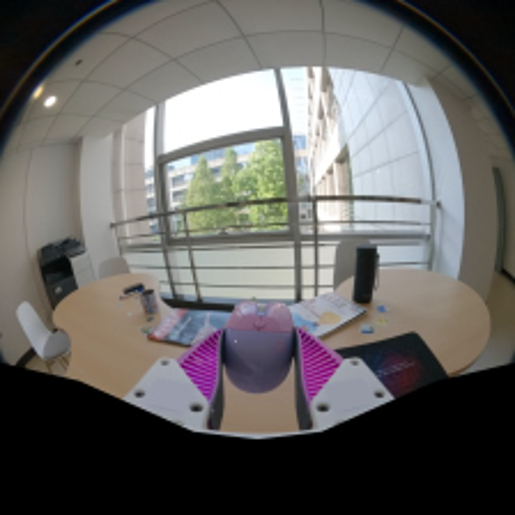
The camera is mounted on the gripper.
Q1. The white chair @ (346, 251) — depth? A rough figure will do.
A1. Around 53 inches

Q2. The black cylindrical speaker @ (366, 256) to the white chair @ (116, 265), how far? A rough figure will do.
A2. Around 78 inches

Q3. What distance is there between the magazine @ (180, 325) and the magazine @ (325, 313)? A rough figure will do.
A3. Around 19 inches

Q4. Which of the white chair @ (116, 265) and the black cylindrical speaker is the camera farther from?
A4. The white chair

